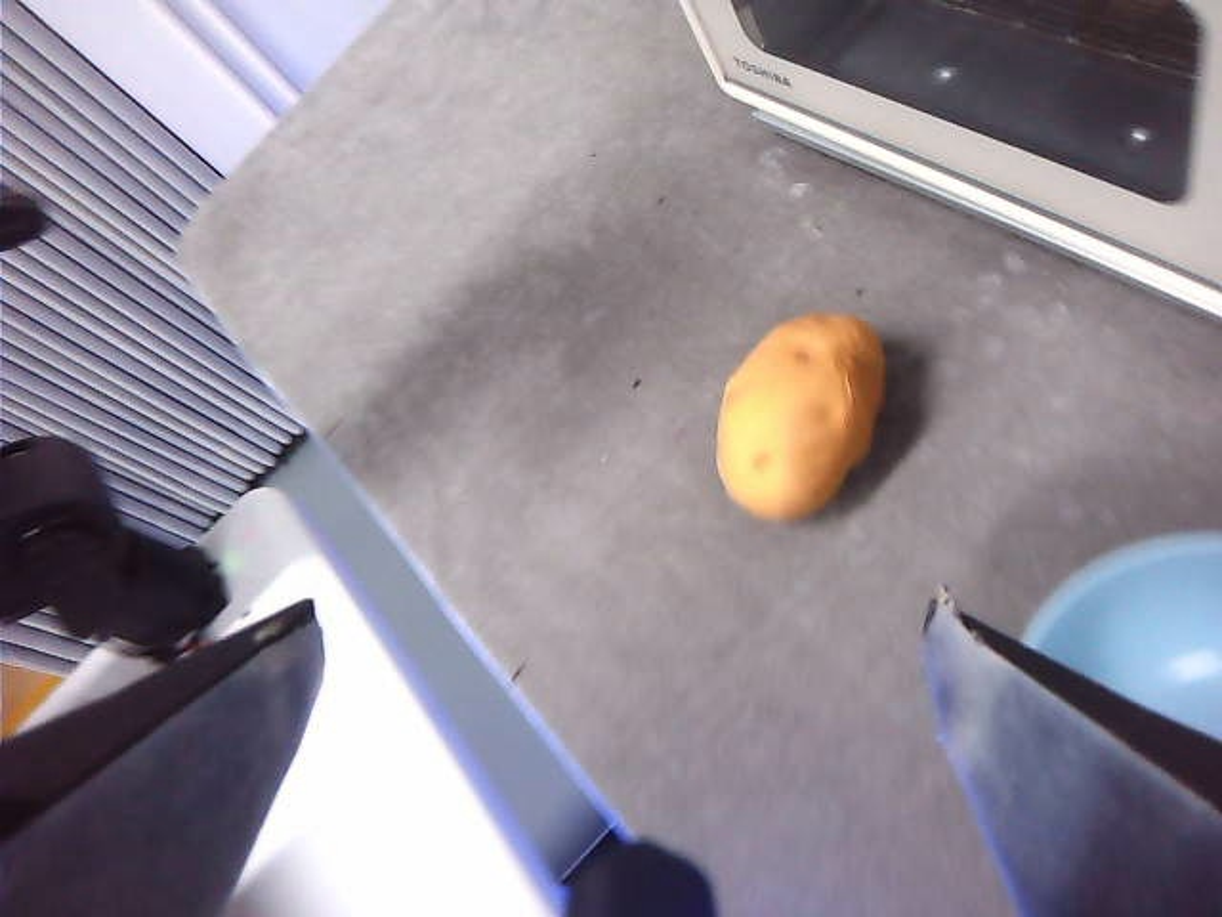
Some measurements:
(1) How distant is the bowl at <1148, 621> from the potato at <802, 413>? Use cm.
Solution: 14.0 centimeters
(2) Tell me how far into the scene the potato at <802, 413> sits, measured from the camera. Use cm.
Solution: 35.1 centimeters
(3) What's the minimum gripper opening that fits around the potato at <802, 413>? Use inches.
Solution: 2.6 inches
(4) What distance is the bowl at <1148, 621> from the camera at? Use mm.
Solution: 292 millimeters
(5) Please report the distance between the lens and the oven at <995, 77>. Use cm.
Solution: 32.1 centimeters
